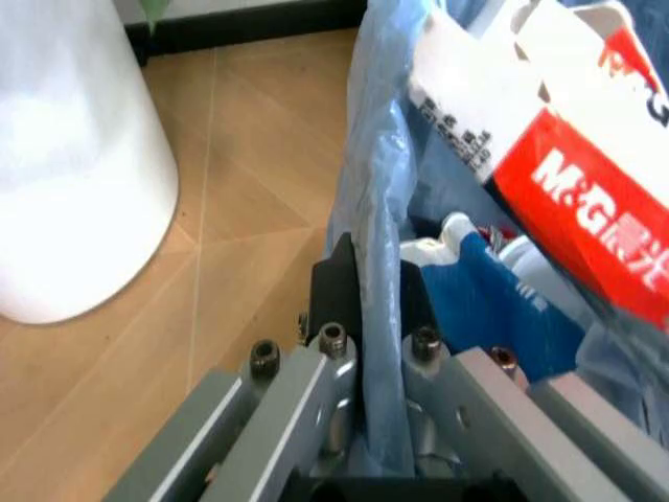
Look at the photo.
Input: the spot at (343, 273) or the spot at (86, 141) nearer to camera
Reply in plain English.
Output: It looks like the spot at (343, 273) is nearer.
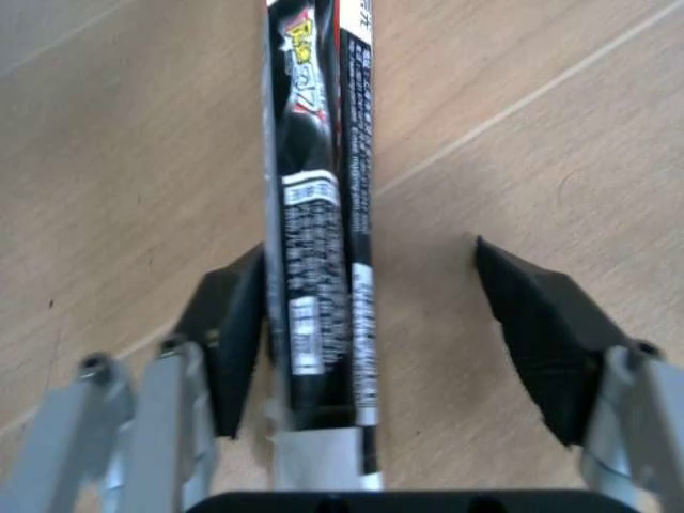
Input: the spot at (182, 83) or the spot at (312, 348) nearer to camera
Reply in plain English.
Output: It looks like the spot at (312, 348) is nearer.
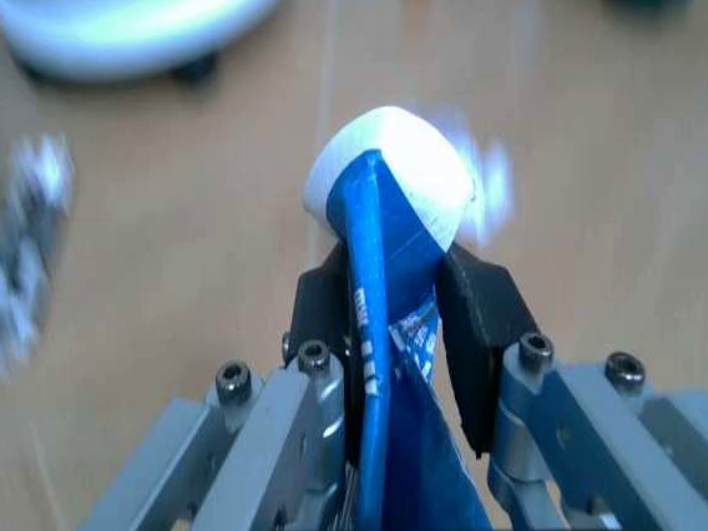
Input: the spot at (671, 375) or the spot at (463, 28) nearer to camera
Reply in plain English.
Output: It looks like the spot at (671, 375) is nearer.
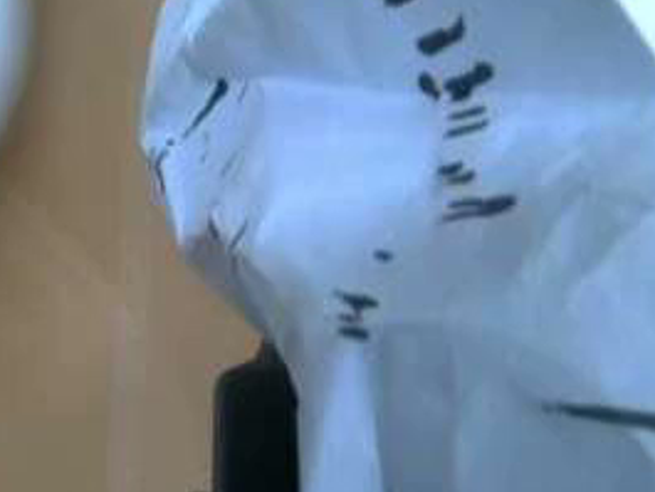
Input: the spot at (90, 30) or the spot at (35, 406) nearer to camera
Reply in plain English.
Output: It looks like the spot at (35, 406) is nearer.
